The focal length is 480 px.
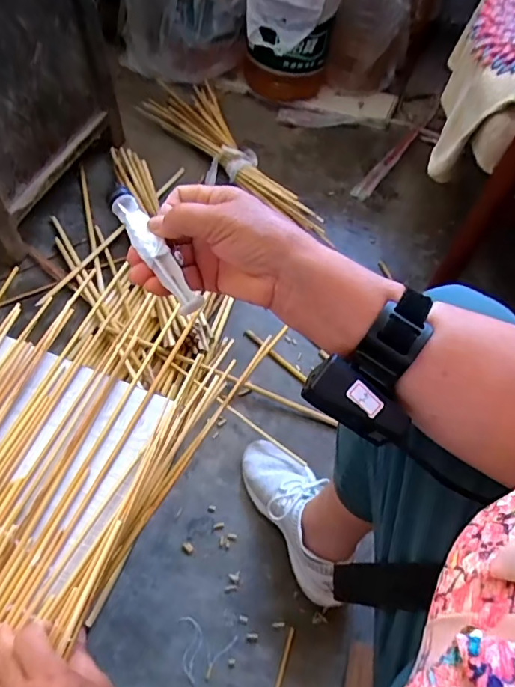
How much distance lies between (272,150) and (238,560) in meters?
1.013

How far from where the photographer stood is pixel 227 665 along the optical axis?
673 millimetres

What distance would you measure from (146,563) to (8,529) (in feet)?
1.094

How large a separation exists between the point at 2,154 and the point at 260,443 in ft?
2.233

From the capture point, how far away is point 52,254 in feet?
3.288

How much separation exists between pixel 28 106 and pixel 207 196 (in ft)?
2.435

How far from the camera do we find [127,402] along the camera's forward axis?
1.733 feet

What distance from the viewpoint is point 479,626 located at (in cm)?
20.2

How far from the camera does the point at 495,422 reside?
1.018 feet

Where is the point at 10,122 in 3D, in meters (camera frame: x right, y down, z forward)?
(-0.437, -0.391, 0.857)

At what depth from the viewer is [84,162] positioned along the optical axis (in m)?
1.181

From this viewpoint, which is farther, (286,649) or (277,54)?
(277,54)

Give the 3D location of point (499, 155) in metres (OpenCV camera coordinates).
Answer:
(0.346, -0.269, 0.693)

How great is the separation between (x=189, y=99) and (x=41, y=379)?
99.3cm

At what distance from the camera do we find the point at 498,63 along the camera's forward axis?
0.732 m

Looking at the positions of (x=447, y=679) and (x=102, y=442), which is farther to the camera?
(x=102, y=442)

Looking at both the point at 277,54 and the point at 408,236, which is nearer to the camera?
the point at 408,236

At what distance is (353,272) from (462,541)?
175mm

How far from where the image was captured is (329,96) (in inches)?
52.51

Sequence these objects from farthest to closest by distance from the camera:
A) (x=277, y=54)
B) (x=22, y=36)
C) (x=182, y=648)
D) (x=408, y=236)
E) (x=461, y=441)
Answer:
(x=277, y=54) > (x=408, y=236) > (x=22, y=36) > (x=182, y=648) > (x=461, y=441)

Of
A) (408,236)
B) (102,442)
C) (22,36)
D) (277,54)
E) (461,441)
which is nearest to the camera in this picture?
(461,441)

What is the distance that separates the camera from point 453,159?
79.1 centimetres

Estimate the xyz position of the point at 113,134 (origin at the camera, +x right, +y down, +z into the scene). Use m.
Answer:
(-0.340, -0.493, 1.144)
